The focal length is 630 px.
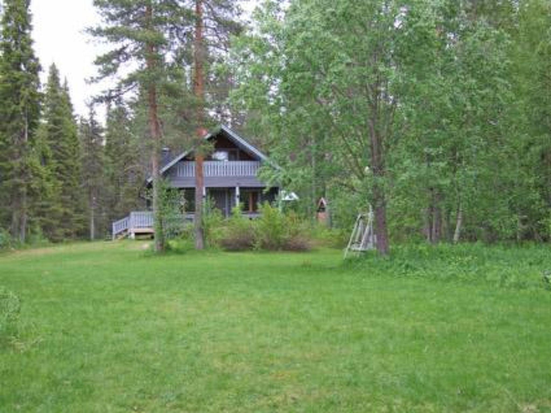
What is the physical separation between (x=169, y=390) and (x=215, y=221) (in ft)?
69.1

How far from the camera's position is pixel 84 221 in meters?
47.4

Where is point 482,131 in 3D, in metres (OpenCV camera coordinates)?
(6.98, -2.52, 21.20)

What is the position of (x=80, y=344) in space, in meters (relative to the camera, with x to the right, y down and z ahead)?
(-2.34, 1.66, 7.56)

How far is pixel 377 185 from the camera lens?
52.2 ft

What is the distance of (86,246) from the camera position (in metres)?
31.5

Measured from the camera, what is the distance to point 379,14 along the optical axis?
15.2m

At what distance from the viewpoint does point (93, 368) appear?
21.3ft

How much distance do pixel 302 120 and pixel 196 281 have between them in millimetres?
4940

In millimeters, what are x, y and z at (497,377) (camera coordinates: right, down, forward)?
(2089, 1608, 5918)

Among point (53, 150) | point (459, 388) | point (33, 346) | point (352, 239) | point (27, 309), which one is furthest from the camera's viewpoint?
point (53, 150)

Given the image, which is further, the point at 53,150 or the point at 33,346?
the point at 53,150

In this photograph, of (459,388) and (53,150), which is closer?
(459,388)

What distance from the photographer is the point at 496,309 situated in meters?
9.30

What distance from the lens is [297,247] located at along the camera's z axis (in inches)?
1004

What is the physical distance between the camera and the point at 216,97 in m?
26.5

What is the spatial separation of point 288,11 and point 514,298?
9.15 meters

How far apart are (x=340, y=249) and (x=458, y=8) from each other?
1235 cm

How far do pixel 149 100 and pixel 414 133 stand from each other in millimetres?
11287

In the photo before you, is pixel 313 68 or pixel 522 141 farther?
pixel 522 141

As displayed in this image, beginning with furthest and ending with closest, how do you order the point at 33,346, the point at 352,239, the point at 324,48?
the point at 352,239, the point at 324,48, the point at 33,346

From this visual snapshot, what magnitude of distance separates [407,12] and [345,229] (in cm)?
1432

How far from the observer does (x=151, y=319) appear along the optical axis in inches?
361
